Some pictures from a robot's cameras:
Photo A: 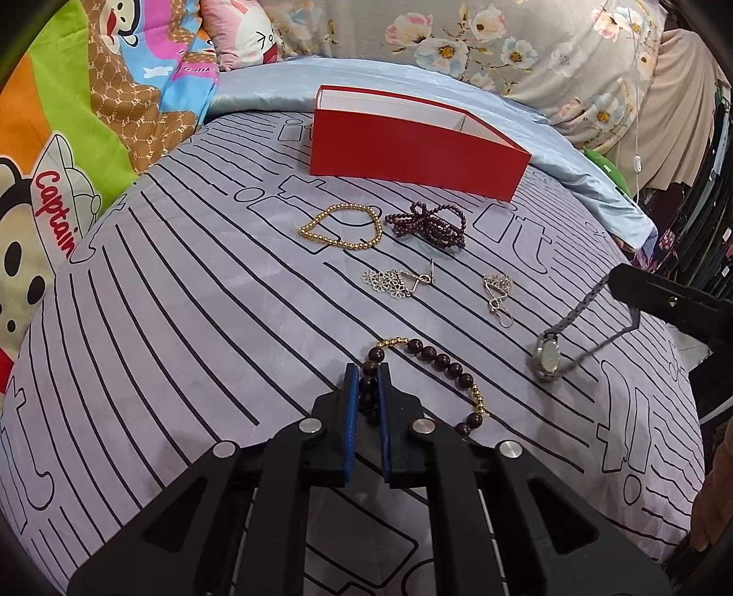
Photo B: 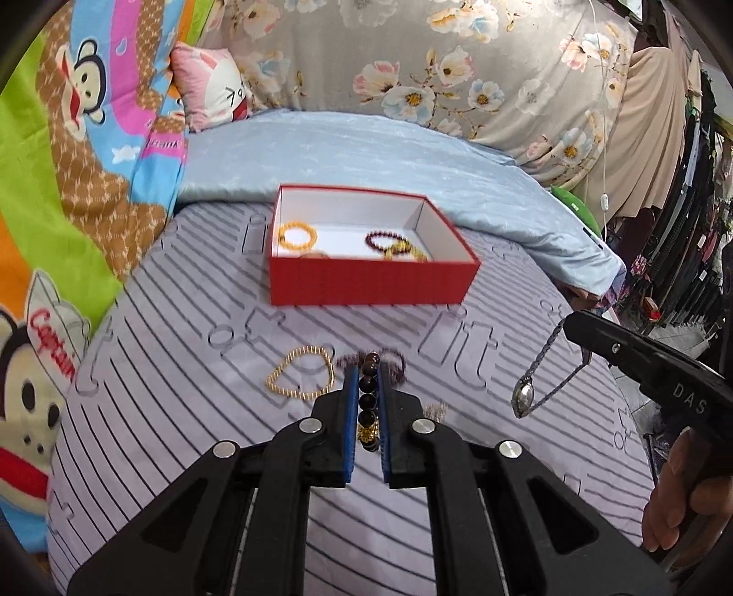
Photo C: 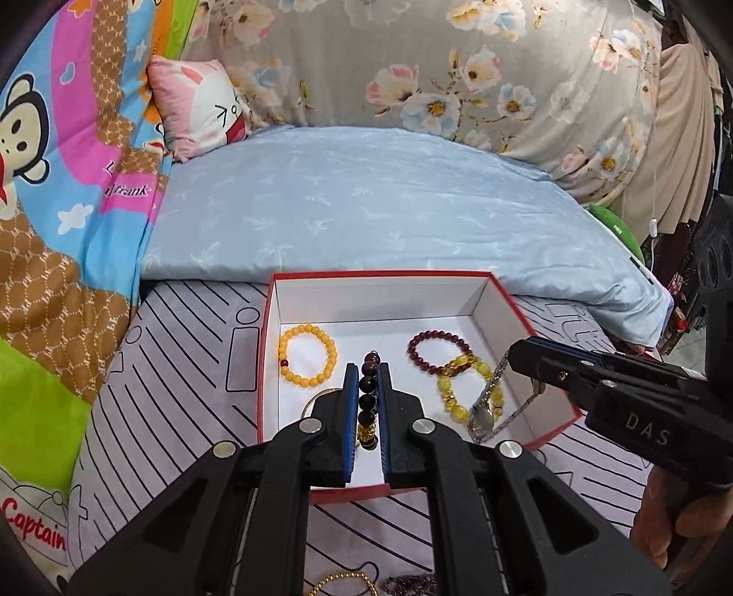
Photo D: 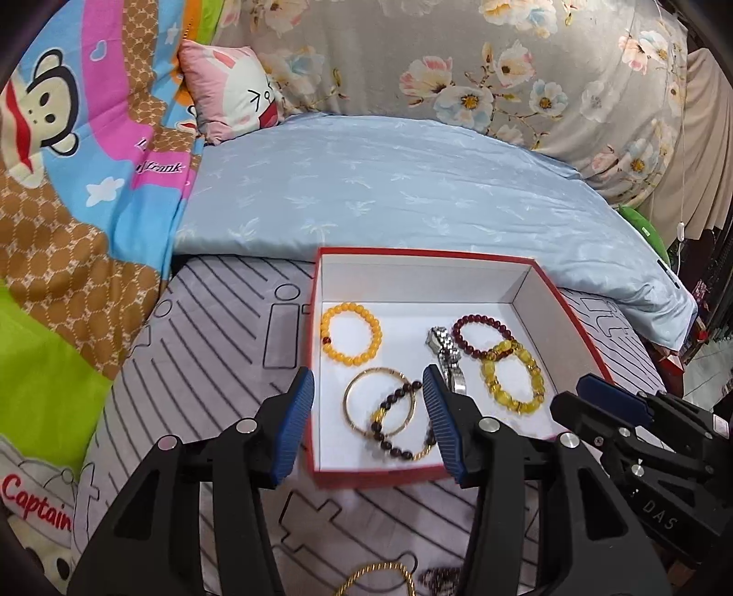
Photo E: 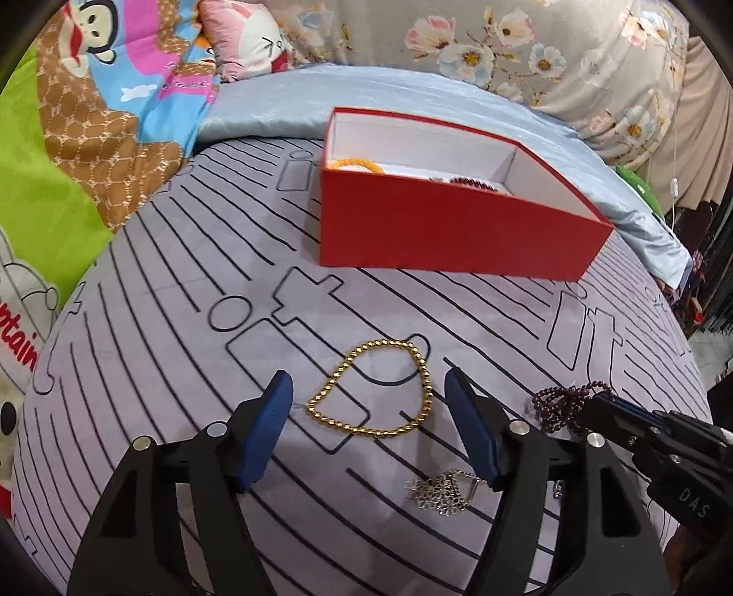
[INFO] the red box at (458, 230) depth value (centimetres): 15.9
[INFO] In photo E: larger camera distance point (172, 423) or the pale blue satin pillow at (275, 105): pale blue satin pillow at (275, 105)
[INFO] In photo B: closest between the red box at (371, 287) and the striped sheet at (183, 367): striped sheet
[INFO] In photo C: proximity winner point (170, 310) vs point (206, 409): point (206, 409)
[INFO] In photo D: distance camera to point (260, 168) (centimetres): 44.8
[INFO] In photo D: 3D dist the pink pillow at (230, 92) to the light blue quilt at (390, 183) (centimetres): 56.0
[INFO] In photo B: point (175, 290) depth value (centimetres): 26.7
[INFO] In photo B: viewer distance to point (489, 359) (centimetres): 28.6
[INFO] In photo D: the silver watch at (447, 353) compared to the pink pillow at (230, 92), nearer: silver watch
